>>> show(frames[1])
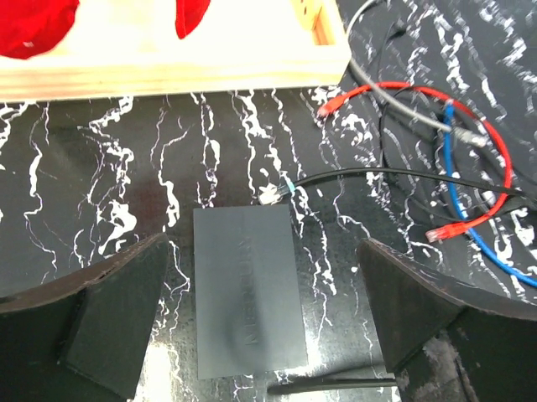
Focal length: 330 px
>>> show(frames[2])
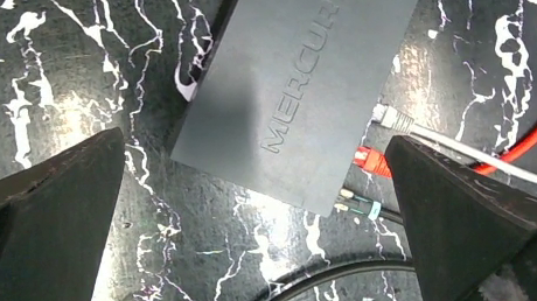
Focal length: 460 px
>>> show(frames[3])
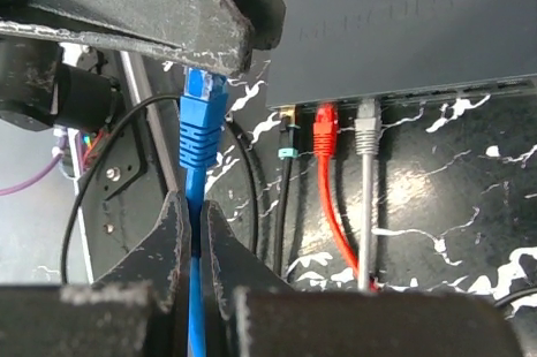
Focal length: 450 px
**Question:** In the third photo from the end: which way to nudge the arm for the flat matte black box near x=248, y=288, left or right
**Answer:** left

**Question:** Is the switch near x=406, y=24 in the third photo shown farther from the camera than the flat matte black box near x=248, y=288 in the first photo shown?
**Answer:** no

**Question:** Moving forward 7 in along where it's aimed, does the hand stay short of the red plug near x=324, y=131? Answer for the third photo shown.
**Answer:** no

